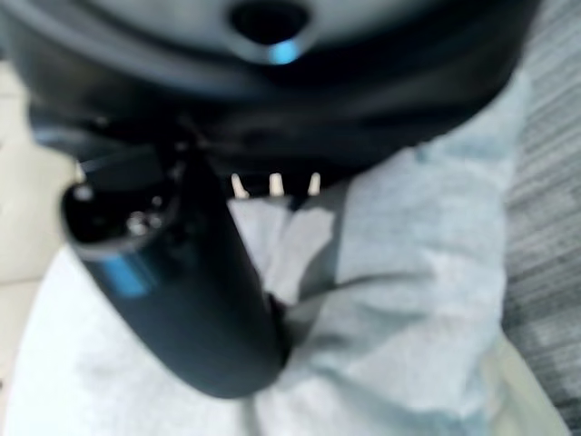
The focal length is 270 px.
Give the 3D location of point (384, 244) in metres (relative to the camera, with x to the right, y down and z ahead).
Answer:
(0.031, 0.006, 0.090)

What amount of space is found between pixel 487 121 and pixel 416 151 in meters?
0.023

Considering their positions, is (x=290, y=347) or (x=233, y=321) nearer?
(x=233, y=321)

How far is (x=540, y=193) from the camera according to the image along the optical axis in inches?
16.94

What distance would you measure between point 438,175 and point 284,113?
0.199 ft

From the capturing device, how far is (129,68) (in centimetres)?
4.4

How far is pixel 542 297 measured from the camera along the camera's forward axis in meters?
0.428

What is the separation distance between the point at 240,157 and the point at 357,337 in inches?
2.63

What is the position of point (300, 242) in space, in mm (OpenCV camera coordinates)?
(4, 6, 106)

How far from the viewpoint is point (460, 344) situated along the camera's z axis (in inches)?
3.23

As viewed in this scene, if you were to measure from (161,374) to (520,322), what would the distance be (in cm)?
54.6

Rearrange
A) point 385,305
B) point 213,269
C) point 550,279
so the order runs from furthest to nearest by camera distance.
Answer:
point 550,279 → point 385,305 → point 213,269

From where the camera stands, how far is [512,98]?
0.282 ft

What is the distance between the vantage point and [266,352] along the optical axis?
0.095 metres

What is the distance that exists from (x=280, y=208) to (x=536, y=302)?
51.5 cm

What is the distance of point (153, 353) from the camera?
0.077 m

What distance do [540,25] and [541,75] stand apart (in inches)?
3.20

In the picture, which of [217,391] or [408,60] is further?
[217,391]

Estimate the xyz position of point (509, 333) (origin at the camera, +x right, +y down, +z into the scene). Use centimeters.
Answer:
(36.4, 17.7, 45.4)

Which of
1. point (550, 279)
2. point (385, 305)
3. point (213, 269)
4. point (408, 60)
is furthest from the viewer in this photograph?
point (550, 279)

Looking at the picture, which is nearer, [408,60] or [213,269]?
[408,60]

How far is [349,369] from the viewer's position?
3.49 inches

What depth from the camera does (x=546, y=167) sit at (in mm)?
426
